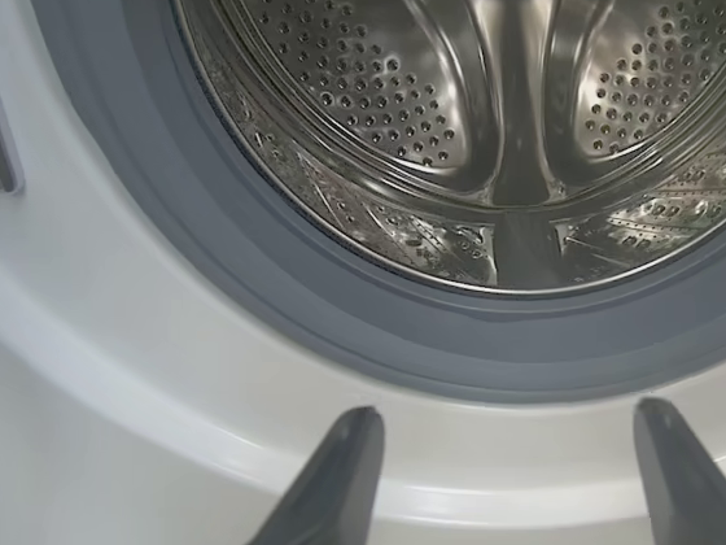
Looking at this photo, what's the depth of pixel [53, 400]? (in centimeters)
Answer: Close to 29.9 cm.
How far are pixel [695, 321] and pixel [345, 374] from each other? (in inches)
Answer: Close to 6.4 in.
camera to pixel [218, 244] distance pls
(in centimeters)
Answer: It's roughly 25.9 cm from the lens.
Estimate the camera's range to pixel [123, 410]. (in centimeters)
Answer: That's 30.4 cm.
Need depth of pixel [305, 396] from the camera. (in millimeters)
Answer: It's 308 mm away.
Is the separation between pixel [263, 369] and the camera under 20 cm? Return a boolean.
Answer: false
